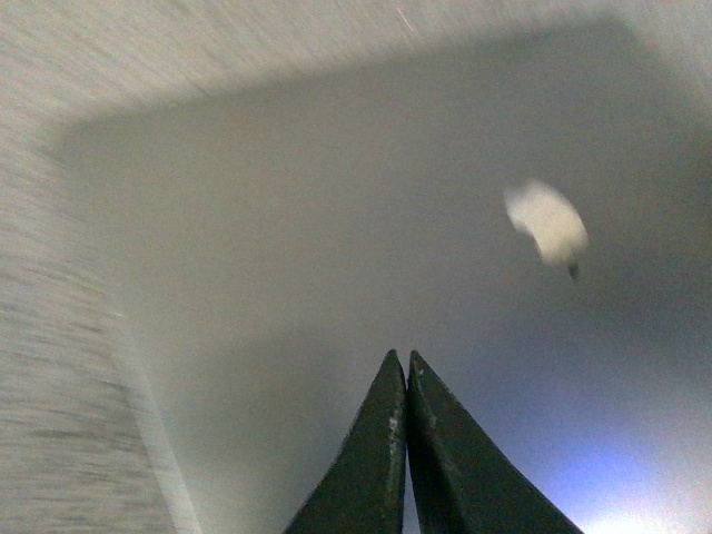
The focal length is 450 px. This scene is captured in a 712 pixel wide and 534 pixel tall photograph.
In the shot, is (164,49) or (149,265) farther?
(164,49)

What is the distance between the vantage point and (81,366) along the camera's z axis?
0.141 meters

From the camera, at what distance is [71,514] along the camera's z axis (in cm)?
12.7

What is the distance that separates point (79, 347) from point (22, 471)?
0.037 meters

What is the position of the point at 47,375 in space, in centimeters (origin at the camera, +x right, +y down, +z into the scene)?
(-9.7, 3.2, 13.9)

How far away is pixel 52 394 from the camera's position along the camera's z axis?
0.137 metres

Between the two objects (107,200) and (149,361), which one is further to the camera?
(107,200)

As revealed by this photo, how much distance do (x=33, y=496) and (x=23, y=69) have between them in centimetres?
17.3

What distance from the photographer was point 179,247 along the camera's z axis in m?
0.160

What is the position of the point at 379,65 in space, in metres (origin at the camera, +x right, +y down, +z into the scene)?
(0.013, -0.114, 0.241)

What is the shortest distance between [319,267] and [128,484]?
91 mm

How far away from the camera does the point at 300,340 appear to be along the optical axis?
15.1 centimetres

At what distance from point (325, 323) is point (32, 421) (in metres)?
0.094

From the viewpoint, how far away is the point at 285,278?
16.0 centimetres

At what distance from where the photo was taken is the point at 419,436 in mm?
79

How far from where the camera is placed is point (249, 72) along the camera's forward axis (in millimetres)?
218
